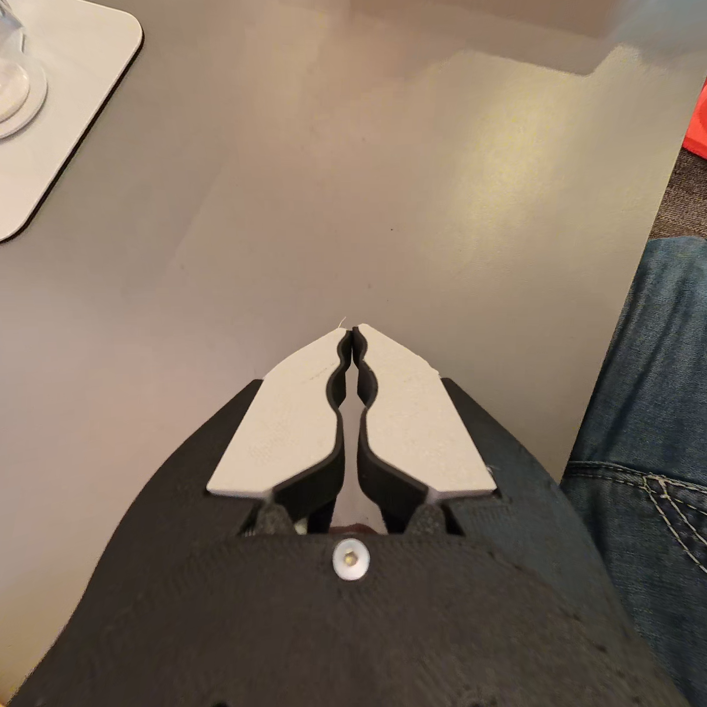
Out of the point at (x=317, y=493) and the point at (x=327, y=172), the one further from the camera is the point at (x=327, y=172).
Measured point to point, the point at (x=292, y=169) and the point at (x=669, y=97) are 26.9 cm apart.
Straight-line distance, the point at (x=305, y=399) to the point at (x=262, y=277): 14.3 cm.
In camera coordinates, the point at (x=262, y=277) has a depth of 20.4 cm.
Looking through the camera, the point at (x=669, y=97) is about 20.7 cm away.
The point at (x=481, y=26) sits 22.9 cm from the camera.
